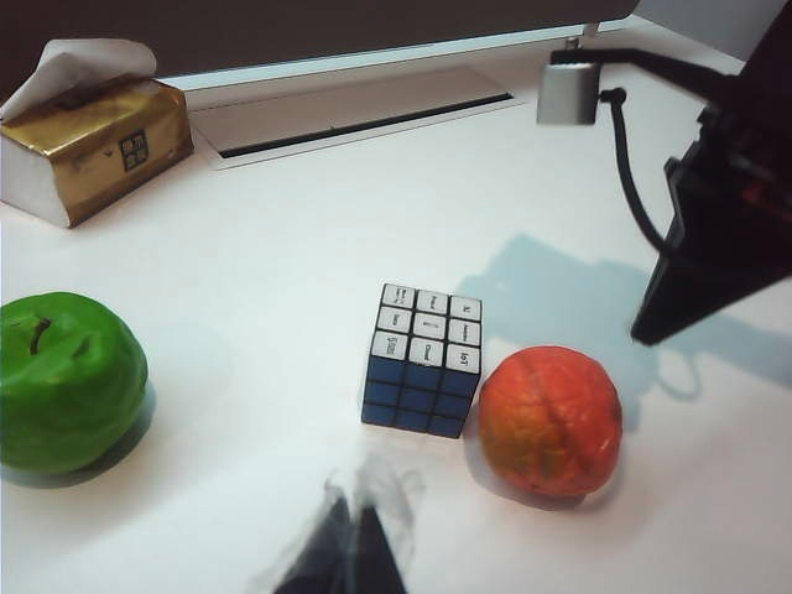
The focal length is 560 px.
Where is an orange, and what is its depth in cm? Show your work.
Pixel: (548, 402)
Opposite edges: (550, 347), (550, 495)
Apparent size = 495 - 347 = 148 px
Real size: about 7.1 cm
Depth = focal length * real size / apparent size = 560 * 7.1 / 148 = 26.9 cm
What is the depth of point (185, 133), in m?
0.473
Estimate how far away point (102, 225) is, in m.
0.407
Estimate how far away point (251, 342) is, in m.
0.347
